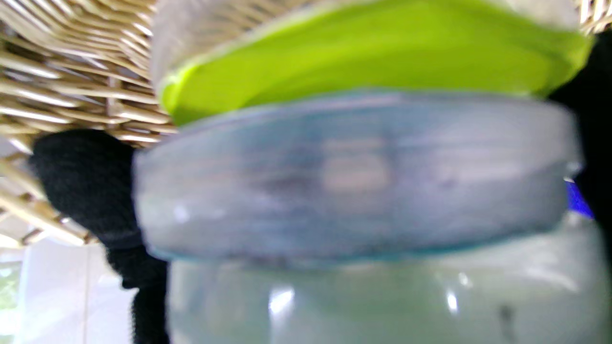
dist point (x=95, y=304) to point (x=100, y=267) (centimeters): 3.7
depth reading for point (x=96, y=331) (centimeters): 26.5
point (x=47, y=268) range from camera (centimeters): 25.9
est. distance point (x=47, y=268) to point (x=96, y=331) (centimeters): 8.1
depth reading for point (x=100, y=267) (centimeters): 28.4
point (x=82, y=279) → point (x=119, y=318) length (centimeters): 5.7
